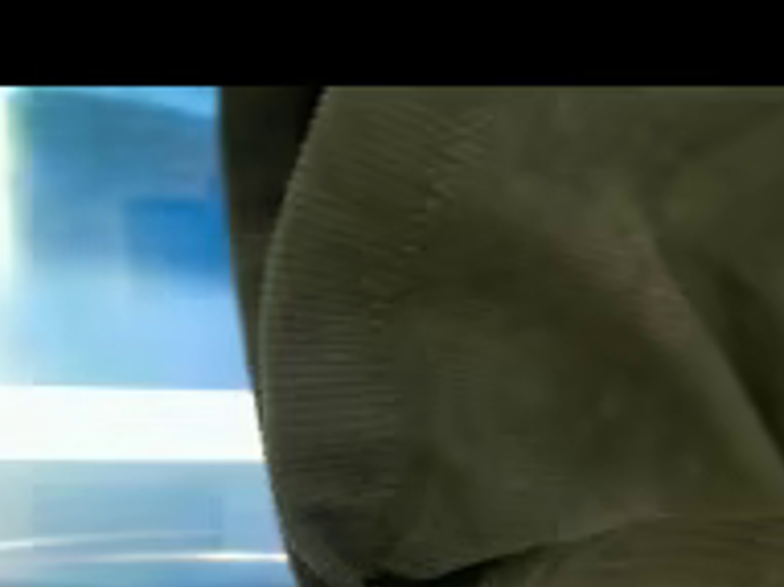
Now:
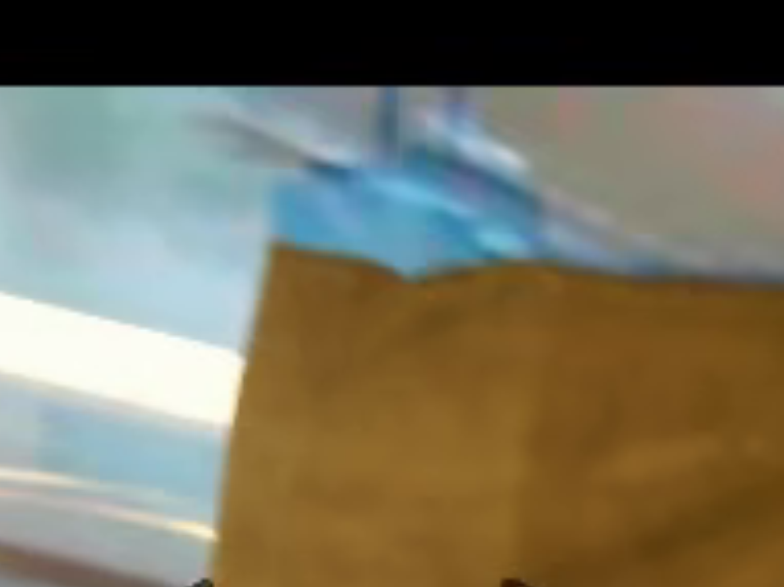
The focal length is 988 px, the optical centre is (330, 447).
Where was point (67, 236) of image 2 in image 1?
[141, 481]
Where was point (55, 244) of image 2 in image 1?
[129, 492]
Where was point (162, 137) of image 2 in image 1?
[225, 363]
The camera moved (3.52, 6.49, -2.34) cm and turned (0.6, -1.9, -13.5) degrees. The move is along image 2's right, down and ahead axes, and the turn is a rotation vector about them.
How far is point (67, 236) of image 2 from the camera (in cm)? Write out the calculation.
Match in image 1: (141, 481)
Lens distortion: small
Without the rotation = (141, 481) rotated by (-0.6, 1.9, 13.5) degrees = (171, 450)
Disparity in y = 450 − 236 = 214 px
Pixels from centre = 450 − 447 = 3 px
Depth = (focal length × move down − pixels from centre × move ahead) / disparity = (988 × 6.49 − 3 × (-2.34)) / 214 = (6412.12 − (-7.02)) / 214 = 6419.14 / 214 = 30.0 cm
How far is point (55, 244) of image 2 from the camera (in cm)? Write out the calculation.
Match in image 1: (129, 492)
Lens distortion: small
Without the rotation = (129, 492) rotated by (-0.6, 1.9, 13.5) degrees = (156, 458)
Disparity in y = 458 − 244 = 214 px
Pixels from centre = 458 − 447 = 11 px
Depth = (focal length × move down − pixels from centre × move ahead) / disparity = (988 × 6.49 − 11 × (-2.34)) / 214 = (6412.12 − (-25.74)) / 214 = 6437.86 / 214 = 30.1 cm
